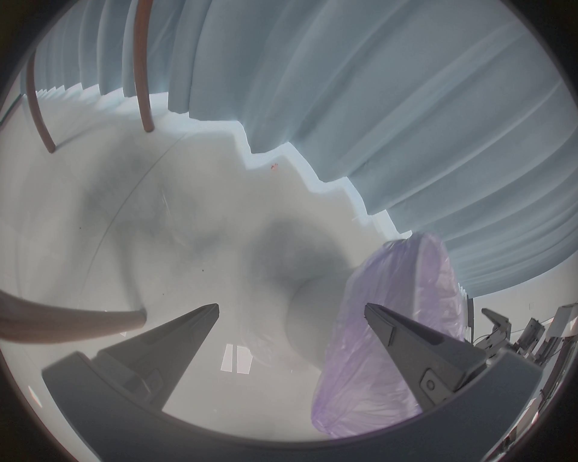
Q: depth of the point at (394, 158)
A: 364mm
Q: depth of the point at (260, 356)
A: 232mm
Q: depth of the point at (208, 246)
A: 265mm
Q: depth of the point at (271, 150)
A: 417mm
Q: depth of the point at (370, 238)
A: 488mm
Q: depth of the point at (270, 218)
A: 342mm
